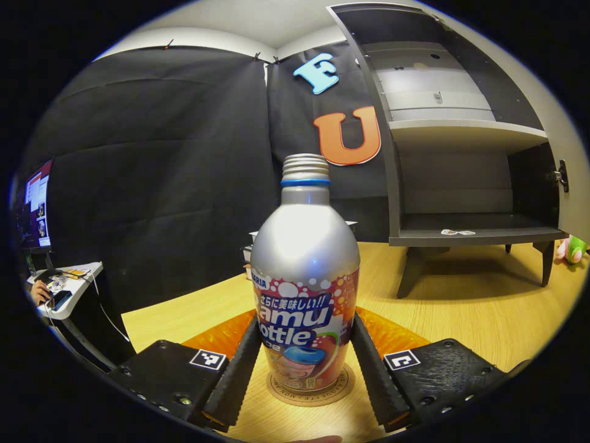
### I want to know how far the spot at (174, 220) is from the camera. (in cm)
The depth is 68 cm.

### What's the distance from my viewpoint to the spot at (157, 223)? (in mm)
Roughly 642 mm from the viewpoint.

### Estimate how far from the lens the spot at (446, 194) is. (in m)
The spot at (446, 194) sits about 0.39 m away.

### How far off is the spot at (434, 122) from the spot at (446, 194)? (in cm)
I'd say 28 cm.

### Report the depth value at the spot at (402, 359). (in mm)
About 59 mm.

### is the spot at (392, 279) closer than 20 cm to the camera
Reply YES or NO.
NO

